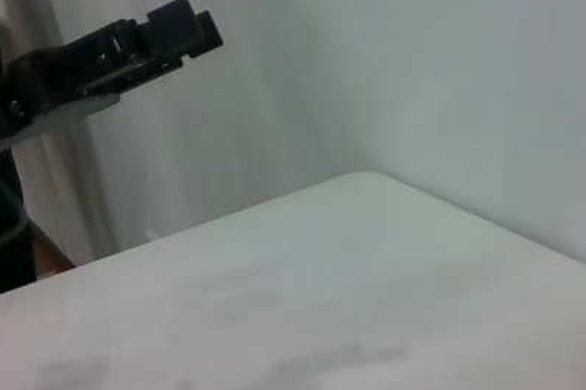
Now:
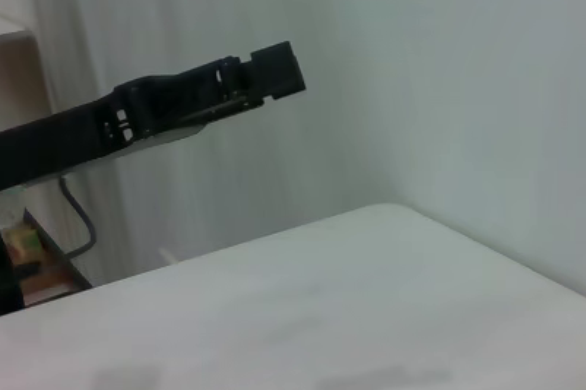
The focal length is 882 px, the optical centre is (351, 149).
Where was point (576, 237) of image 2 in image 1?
[547, 195]
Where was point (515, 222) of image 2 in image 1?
[487, 184]
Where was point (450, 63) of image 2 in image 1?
[415, 29]
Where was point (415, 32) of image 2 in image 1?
[379, 0]
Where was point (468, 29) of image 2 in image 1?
out of view
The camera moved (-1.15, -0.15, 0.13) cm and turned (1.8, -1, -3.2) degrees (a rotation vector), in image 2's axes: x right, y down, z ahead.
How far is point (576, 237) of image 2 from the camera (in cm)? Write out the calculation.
Same point in image 1: (547, 195)
Lens distortion: small
Without the rotation = (547, 195) rotated by (-1.8, 1, 3.2) degrees = (560, 234)
Shift in x = 560 - 576 = -16 px
Pixels from centre = 560 - 351 = 209 px
Depth = (focal length * move right - pixels from centre * move ahead) / shift = (882 * (-1.15) - 209 * 0.13) / (-16) = (-1014.3 - 27.17) / (-16) = -1041.47 / (-16) = 65.1 cm
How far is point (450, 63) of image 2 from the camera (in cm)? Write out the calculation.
Same point in image 1: (415, 29)
Lens distortion: small
Without the rotation = (415, 29) rotated by (-1.8, 1, 3.2) degrees = (436, 61)
Shift in x = 436 - 450 = -14 px
Pixels from centre = 436 - 351 = 85 px
Depth = (focal length * move right - pixels from centre * move ahead) / shift = (882 * (-1.15) - 85 * 0.13) / (-14) = (-1014.3 - 11.05) / (-14) = -1025.35 / (-14) = 73.2 cm
